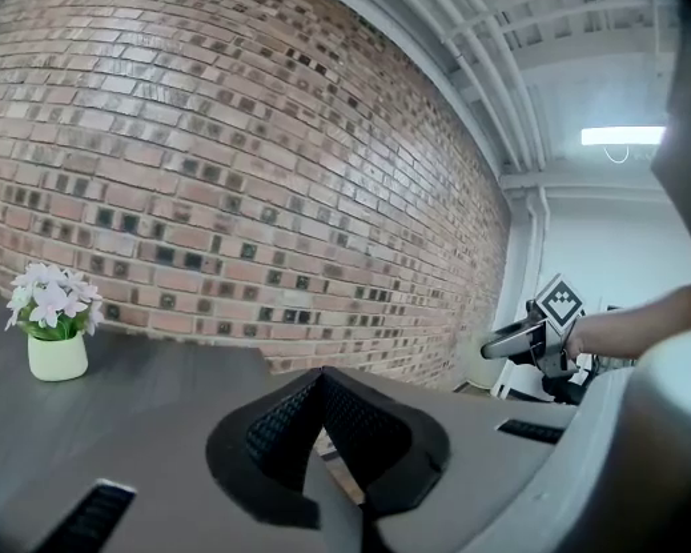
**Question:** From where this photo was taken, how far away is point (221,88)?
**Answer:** Roughly 14.8in.

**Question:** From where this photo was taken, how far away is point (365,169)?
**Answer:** Roughly 28.9in.

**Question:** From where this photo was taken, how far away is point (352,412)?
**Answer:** Roughly 3.1in.

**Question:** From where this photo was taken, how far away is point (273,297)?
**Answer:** Roughly 24.0in.

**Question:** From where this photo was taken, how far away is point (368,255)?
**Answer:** Roughly 32.1in.

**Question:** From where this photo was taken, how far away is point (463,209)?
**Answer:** Roughly 52.0in.

